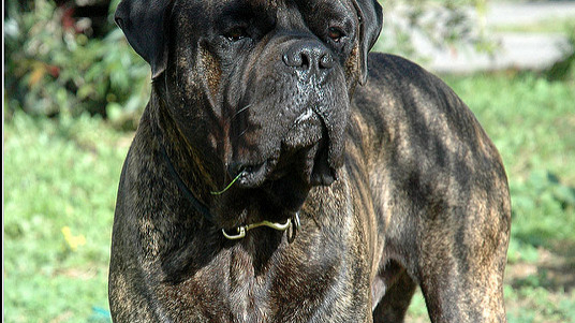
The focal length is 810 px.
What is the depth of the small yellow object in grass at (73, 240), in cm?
554.3
